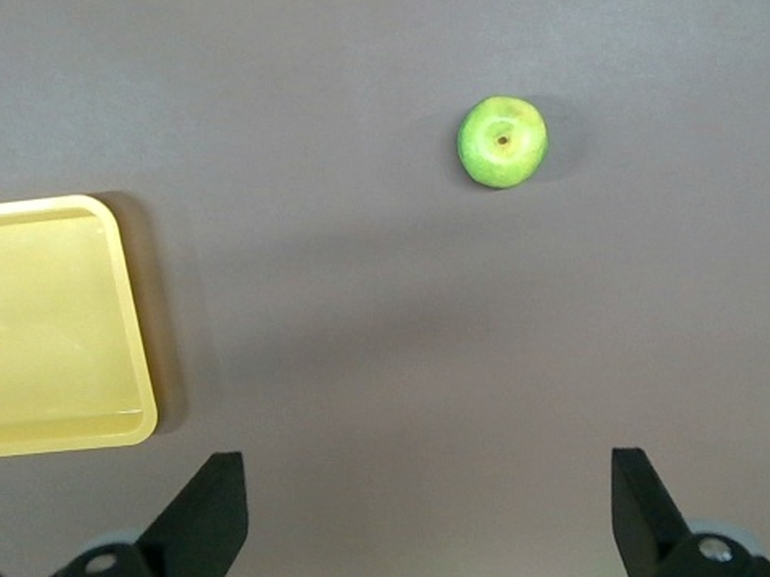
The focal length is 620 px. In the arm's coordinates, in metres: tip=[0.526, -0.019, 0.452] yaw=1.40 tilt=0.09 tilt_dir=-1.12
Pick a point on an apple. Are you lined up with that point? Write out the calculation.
Apple: at (503, 137)
Where the gripper would land: (488, 218)
Error right in the image ≈ 0.016 m
Error up in the image ≈ 0.080 m
Image right, in the arm's axes = (cos(yaw), sin(yaw)) = (cos(1.40), sin(1.40)) = (0.170, 0.985)
Image up, in the arm's axes = (-sin(yaw), cos(yaw)) = (-0.985, 0.170)
Move = error right × image right + error up × image up = 0.016 × (0.170, 0.985) + 0.080 × (-0.985, 0.170) = (-0.076, 0.029) m
Goal = tip + move = (0.526, -0.019) + (-0.076, 0.029) = (0.450, 0.010) m
Distance to move = √((-0.076)² + 0.029²) = 0.081 m
Lined up (within 0.02 m)? 0.081 ≥ 0.02, so no
